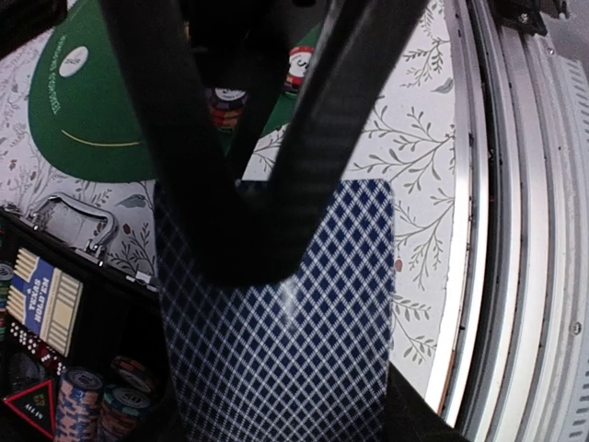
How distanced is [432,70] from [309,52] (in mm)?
109

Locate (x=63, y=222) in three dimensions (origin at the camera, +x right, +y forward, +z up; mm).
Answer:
(-215, 242, -5)

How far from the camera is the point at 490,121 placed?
0.23 m

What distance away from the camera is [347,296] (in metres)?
0.07

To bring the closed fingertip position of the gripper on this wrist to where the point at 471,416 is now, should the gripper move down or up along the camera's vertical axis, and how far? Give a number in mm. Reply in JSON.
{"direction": "down", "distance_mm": 96}

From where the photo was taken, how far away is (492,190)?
22.2cm

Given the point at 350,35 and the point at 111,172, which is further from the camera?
the point at 111,172

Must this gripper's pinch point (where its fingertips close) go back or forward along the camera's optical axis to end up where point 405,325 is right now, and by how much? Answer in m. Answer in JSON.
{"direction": "forward", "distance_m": 0.097}

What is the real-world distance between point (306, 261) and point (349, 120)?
1.21 inches

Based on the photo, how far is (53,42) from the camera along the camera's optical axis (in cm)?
32.5

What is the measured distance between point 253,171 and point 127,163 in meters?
0.12

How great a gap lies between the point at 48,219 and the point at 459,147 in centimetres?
38.1

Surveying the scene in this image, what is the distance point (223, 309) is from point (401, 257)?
0.546 feet

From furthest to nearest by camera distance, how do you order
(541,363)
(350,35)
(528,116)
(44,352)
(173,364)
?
(528,116)
(44,352)
(541,363)
(173,364)
(350,35)

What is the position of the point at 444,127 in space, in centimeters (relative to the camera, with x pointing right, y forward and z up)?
(12.0, 22.1, 7.0)

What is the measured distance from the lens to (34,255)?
20.7cm

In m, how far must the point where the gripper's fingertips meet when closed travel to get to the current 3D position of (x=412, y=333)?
0.13

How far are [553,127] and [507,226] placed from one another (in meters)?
0.12

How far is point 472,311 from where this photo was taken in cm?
20.1

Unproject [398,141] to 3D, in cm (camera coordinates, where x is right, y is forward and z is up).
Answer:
(8.0, 22.3, 5.7)

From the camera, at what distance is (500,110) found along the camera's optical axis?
0.22m

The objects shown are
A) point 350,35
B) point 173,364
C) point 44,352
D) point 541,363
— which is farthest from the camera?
point 44,352

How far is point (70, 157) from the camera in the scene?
0.849 feet

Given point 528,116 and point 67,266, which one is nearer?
point 67,266

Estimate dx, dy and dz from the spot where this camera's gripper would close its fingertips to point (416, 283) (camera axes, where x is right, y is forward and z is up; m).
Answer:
(0.083, 0.103, 0.007)

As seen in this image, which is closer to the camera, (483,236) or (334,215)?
(334,215)

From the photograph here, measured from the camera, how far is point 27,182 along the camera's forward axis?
0.26 metres
